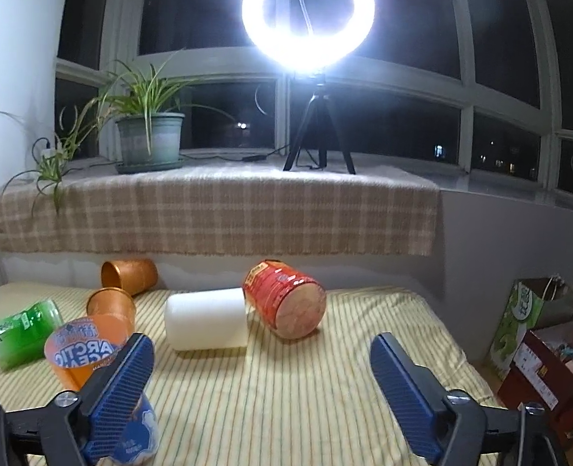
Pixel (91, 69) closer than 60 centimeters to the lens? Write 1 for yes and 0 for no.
0
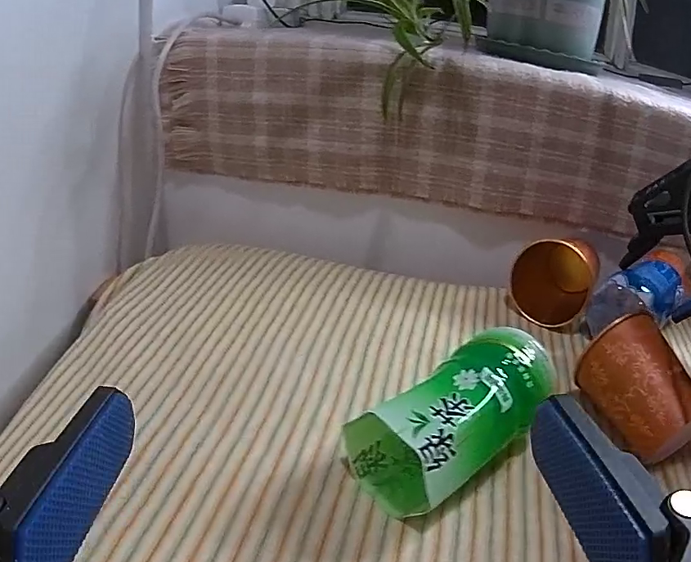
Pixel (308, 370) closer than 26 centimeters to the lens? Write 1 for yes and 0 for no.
0
